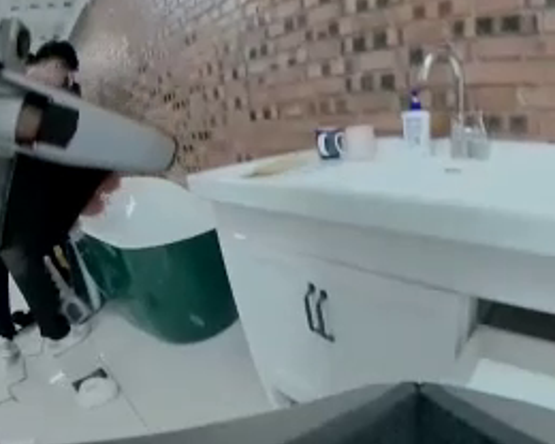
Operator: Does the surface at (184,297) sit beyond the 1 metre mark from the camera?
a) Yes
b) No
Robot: a
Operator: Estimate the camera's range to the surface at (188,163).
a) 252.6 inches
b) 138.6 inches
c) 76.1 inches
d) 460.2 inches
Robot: c
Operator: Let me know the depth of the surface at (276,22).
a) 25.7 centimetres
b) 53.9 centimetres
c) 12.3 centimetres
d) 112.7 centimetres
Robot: d
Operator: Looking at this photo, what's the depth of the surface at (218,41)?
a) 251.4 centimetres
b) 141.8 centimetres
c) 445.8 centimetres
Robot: b
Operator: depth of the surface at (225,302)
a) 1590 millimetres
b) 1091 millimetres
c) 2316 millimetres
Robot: a
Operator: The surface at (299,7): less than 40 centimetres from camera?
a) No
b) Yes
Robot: a
